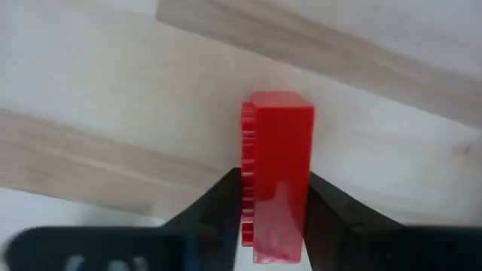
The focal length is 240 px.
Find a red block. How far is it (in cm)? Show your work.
Position in the image: (279, 113)
Edges: (242, 177), (308, 177)
Span in pixels = 308 - 242 = 66 px
Real span ~ 2.3 cm
Distance from the camera = focal length * real span / span in pixels = 240 * 2.3 / 66 = 8.4 cm
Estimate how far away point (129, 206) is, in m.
0.124
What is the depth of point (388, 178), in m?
0.130
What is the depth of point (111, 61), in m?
0.102
